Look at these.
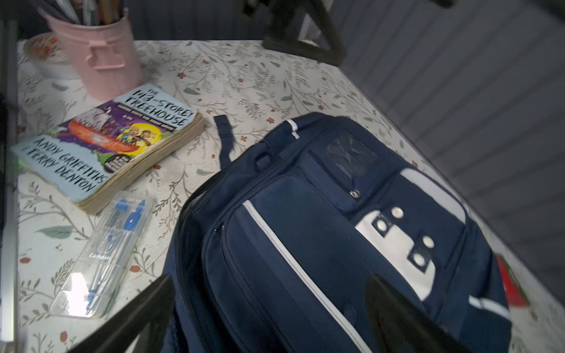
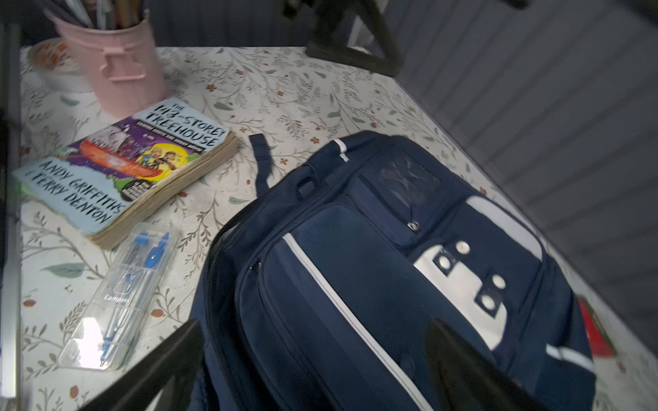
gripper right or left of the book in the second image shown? right
